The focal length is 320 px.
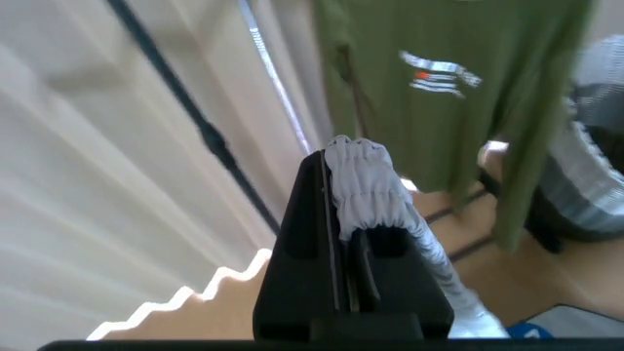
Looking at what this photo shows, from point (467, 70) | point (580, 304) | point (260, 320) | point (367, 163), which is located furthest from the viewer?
point (580, 304)

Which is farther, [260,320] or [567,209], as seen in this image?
[567,209]

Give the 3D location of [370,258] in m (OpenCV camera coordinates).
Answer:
(0.015, 0.021, 0.080)

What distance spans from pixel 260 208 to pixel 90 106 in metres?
0.385

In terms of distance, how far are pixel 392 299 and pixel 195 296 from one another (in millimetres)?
1406

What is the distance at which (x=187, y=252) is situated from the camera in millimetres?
1135

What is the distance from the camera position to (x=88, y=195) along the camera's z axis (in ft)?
2.627

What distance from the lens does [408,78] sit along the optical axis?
1.911ft

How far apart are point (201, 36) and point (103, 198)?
1.654 ft

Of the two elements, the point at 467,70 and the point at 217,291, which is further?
the point at 217,291

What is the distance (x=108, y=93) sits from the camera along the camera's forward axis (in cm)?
63.2

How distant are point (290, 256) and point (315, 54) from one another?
0.710 metres

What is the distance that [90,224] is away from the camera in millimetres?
855

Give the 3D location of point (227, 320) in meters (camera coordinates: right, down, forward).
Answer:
(-0.307, 0.556, 1.210)

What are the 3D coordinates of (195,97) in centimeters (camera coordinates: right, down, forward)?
(-25.1, -17.3, 70.9)

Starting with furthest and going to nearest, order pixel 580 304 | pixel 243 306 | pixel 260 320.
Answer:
pixel 243 306 → pixel 580 304 → pixel 260 320

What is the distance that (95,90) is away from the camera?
0.612m

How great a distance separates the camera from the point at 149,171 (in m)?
0.764

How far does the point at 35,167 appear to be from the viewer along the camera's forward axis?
2.279ft

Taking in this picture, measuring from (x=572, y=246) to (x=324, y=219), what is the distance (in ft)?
4.159

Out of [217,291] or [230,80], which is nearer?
[230,80]

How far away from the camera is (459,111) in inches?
22.17

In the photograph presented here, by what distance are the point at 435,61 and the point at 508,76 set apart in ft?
0.365
